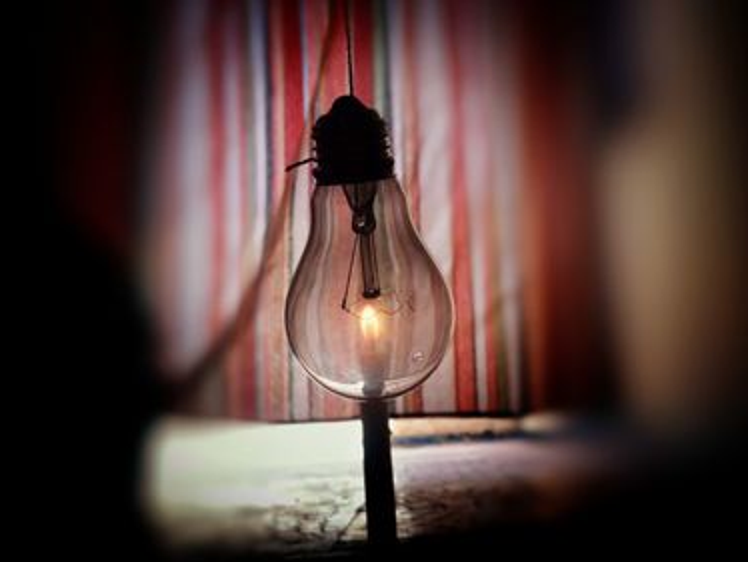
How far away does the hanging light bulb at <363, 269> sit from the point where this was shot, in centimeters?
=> The hanging light bulb at <363, 269> sits about 29.8 cm away.
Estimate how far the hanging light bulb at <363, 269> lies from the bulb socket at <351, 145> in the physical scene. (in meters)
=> ~0.046 m
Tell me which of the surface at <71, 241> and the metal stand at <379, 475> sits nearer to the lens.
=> The metal stand at <379, 475> sits closer.
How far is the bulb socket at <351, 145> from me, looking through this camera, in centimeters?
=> 28.9 cm from the camera.
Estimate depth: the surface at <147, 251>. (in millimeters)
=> About 402 mm from the camera.
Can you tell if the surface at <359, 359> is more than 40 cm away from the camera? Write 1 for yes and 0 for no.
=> 0
